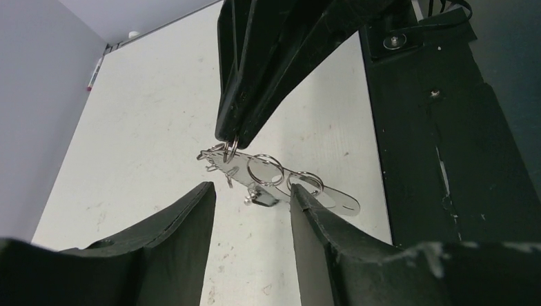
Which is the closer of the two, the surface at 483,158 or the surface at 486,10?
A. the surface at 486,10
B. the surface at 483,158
B
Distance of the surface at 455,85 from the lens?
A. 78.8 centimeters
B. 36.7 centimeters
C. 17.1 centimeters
B
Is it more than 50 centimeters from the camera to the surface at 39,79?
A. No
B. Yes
B
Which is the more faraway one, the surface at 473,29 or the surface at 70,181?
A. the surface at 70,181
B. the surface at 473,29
A
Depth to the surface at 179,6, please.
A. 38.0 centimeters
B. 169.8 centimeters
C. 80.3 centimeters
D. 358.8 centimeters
C
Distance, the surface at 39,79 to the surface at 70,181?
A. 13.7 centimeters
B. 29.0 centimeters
B
